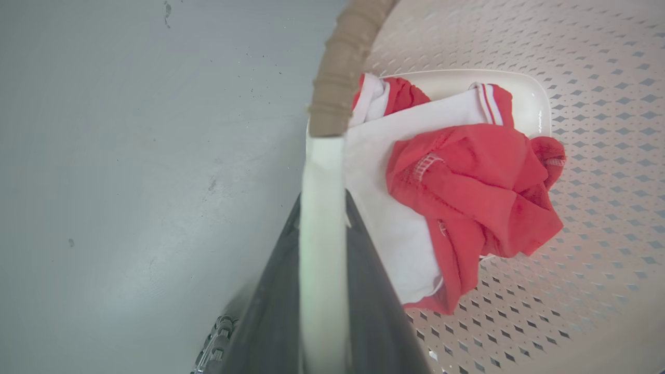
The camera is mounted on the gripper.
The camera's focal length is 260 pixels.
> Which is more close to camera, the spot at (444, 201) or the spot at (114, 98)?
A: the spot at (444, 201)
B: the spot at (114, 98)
A
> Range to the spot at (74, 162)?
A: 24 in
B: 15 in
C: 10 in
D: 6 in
B
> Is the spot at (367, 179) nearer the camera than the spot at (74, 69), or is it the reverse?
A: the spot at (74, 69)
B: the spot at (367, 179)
B
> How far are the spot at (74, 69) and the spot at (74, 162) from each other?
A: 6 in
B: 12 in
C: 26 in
A
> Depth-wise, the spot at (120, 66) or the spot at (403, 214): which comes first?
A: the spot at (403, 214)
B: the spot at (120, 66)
A
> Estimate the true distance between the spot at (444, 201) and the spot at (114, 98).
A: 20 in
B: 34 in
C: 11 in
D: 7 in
A
